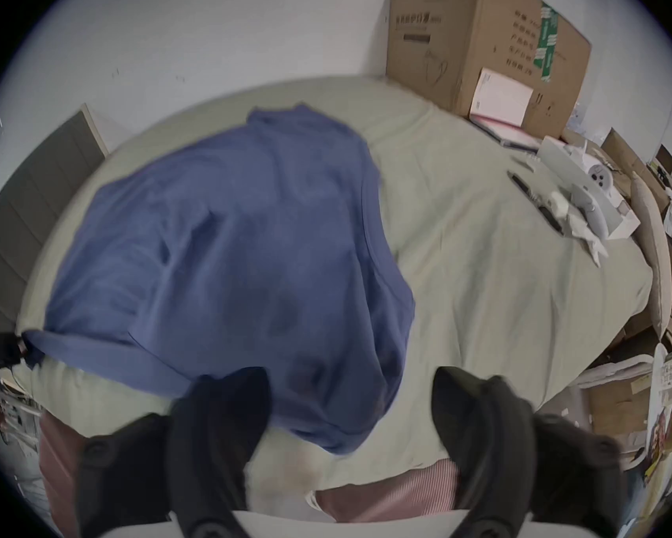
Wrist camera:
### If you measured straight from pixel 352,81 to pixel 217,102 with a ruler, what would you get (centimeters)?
51.9 cm

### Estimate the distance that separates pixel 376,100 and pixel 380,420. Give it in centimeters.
64.1 cm

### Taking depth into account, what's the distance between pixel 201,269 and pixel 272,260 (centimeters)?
8.0 cm

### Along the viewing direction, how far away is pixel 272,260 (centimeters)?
22.5 cm

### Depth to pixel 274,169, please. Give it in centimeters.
26.4 cm

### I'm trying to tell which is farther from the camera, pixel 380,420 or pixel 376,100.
pixel 376,100

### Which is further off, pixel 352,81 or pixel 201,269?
pixel 352,81

